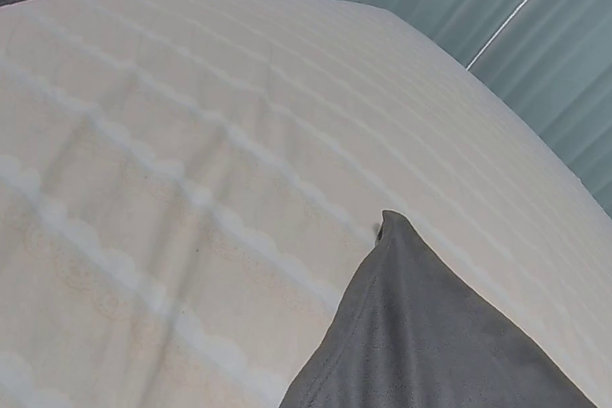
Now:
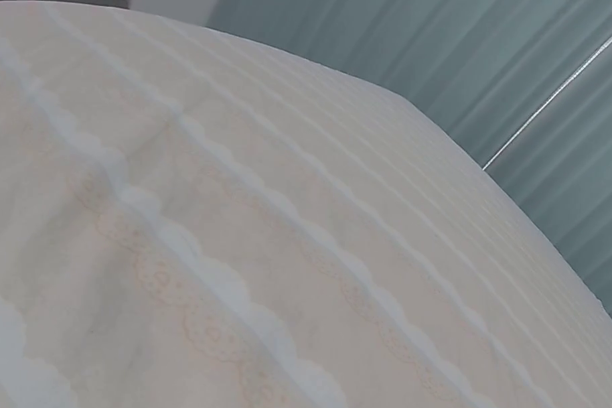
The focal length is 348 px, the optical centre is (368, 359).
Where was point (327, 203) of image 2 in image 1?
[357, 105]
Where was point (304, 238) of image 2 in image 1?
[352, 123]
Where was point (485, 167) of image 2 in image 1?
[471, 65]
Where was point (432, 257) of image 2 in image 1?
[420, 132]
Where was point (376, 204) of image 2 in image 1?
[383, 104]
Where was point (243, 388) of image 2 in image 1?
[346, 174]
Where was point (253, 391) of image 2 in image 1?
[350, 175]
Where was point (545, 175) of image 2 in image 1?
[528, 67]
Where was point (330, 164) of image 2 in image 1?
[352, 82]
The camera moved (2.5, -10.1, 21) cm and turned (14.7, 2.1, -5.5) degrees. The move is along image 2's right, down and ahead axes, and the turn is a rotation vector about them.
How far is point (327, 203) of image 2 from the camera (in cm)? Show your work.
In image 1: (357, 105)
Lens distortion: too large to triangulate
Depth ≈ 22.8 cm
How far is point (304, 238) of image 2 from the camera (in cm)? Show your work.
In image 1: (352, 123)
Lens distortion: too large to triangulate
Depth ≈ 18.8 cm
